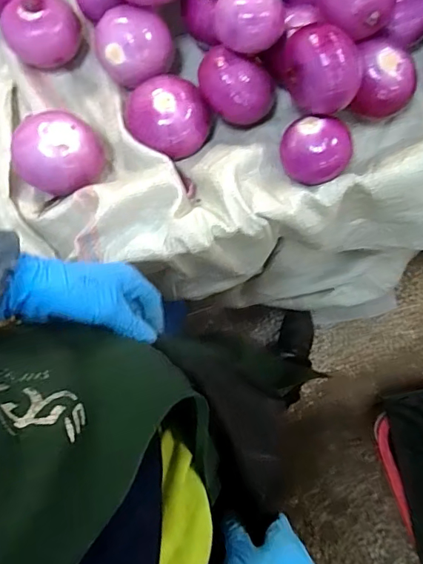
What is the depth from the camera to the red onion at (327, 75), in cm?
44.7
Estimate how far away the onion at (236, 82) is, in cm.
50.1
